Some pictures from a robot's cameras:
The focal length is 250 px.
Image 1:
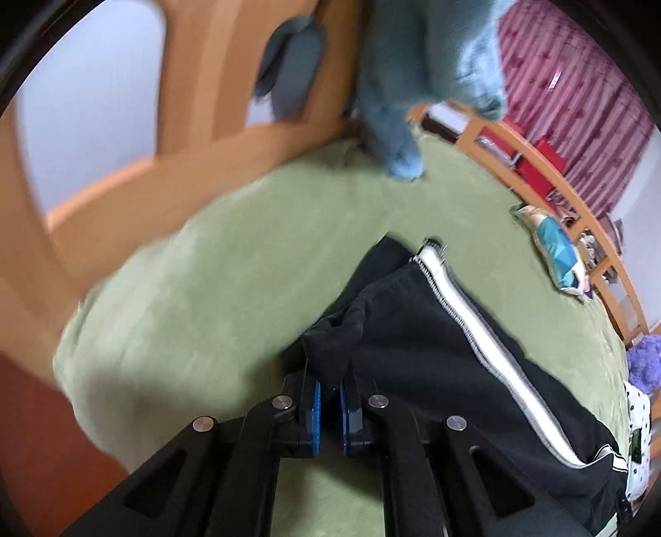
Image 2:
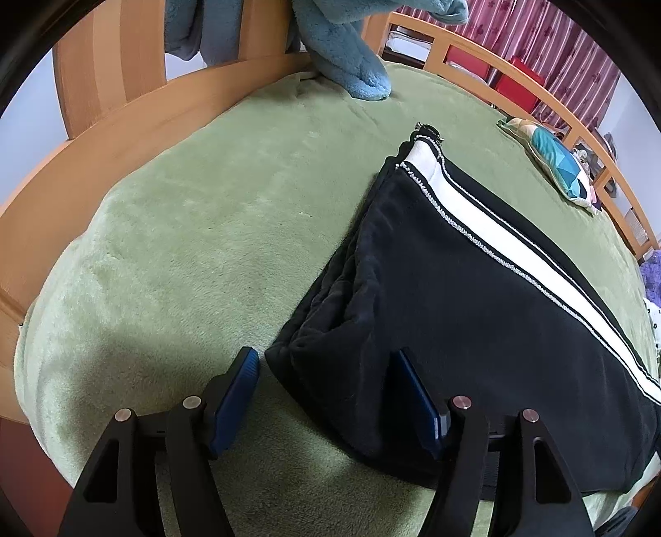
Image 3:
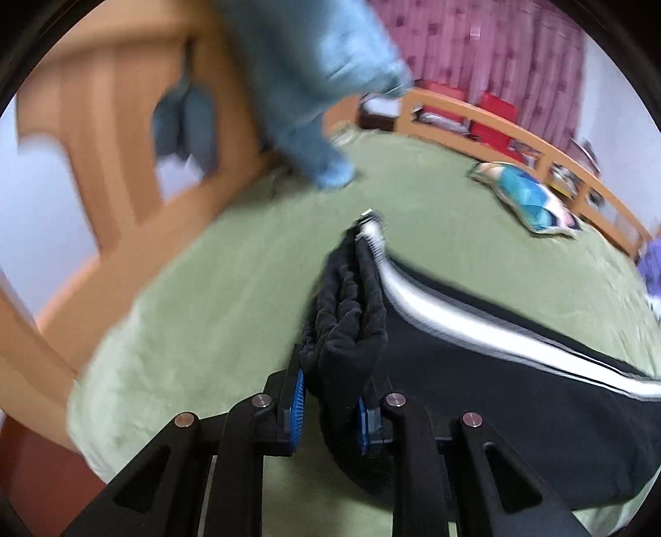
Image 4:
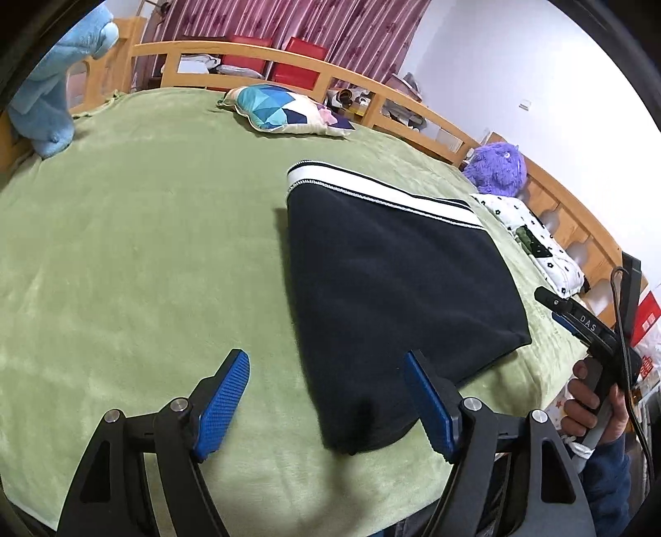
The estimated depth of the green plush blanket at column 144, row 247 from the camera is 200 millimetres.
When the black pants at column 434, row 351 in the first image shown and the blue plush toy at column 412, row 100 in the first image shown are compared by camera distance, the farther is the blue plush toy.
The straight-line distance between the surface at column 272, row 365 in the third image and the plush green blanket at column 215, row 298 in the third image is 103 millimetres.
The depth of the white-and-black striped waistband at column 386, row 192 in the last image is 296 millimetres.
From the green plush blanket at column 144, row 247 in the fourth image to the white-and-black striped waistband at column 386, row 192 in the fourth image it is 281 millimetres.
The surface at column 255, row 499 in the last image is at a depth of 111 millimetres.
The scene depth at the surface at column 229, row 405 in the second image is 74 millimetres.
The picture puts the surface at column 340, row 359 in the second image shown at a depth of 93 millimetres.
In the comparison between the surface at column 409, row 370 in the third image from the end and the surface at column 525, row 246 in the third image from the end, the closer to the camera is the surface at column 409, row 370 in the third image from the end.
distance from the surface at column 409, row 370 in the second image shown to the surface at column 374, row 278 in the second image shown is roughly 51 millimetres
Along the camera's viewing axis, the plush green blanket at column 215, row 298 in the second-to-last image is 258 millimetres out.
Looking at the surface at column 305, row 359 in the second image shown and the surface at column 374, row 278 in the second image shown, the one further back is the surface at column 374, row 278 in the second image shown.
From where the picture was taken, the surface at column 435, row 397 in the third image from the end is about 75 millimetres away.
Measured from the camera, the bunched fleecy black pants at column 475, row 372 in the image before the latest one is 196 millimetres away.
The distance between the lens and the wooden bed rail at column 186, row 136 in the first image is 180 millimetres.
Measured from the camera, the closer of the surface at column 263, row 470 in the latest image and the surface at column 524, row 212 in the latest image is the surface at column 263, row 470 in the latest image.
